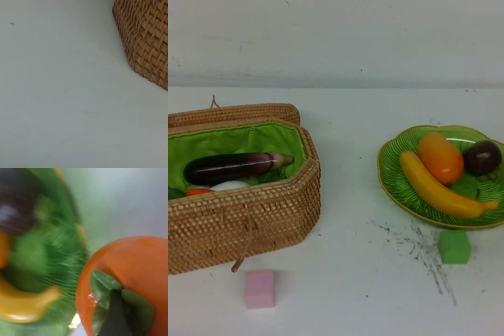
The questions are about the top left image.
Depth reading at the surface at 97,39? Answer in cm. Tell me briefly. I'd say 36.5 centimeters.
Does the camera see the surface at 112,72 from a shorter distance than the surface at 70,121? no
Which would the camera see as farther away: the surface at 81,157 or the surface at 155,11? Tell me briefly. the surface at 155,11
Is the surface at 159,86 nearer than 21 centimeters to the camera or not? no
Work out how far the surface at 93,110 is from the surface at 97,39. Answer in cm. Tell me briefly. 9.4 centimeters or so.
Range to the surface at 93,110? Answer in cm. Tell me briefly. The camera is 29.5 centimeters from the surface at 93,110.
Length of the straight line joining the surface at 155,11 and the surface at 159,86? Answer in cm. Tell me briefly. It's about 6.7 centimeters.
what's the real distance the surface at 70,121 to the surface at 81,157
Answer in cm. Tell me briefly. Around 3.2 centimeters.
